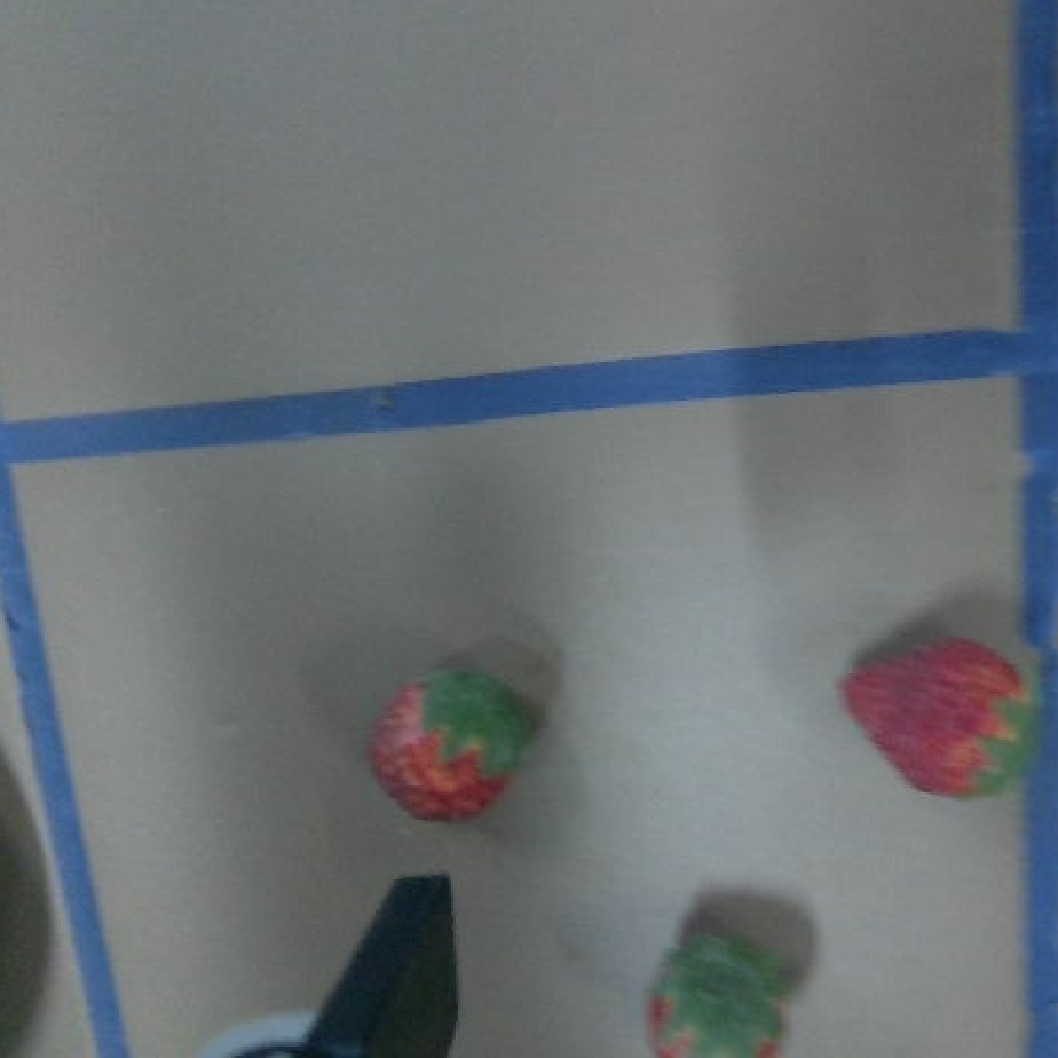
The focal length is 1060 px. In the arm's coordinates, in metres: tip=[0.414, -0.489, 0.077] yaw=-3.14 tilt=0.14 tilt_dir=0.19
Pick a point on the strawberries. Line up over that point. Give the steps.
Strawberries: pixel (452, 745)
Where the gripper would land: (797, 728)
Gap right in the image: about -0.070 m
Gap up in the image: about 0.003 m
Image right, in the arm's axes = (cos(yaw), sin(yaw)) = (cos(-3.14), sin(-3.14)) = (-1.000, -0.002)
Image up, in the arm's axes = (-sin(yaw), cos(yaw)) = (0.002, -1.000)
Move = gap right * image right + gap up * image up = -0.070 * (-1.000, -0.002) + 0.003 * (0.002, -1.000) = (0.070, -0.003) m
Goal = tip + move = (0.414, -0.489) + (0.070, -0.003) = (0.484, -0.492) m
Length of the move = sqrt(0.070^2 + (-0.003)^2) = 0.070 m
Lined up already (within 0.02 m)? 0.070 >= 0.02, so no
